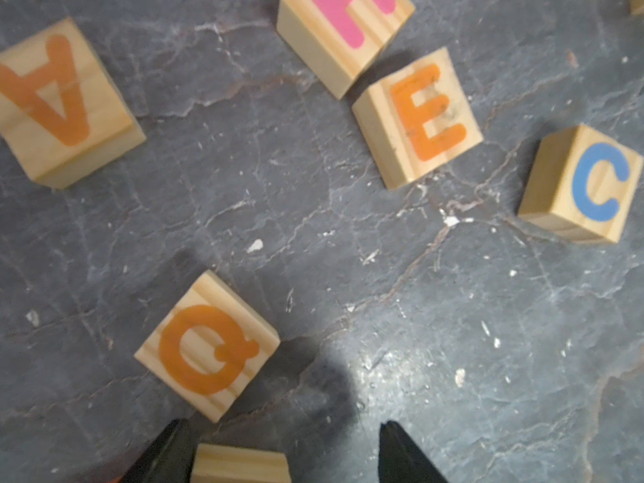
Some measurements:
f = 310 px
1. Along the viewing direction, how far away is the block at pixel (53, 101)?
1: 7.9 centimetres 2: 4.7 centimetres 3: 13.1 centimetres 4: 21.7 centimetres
1: 7.9 centimetres
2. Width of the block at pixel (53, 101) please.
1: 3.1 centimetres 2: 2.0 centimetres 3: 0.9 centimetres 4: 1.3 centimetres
1: 3.1 centimetres
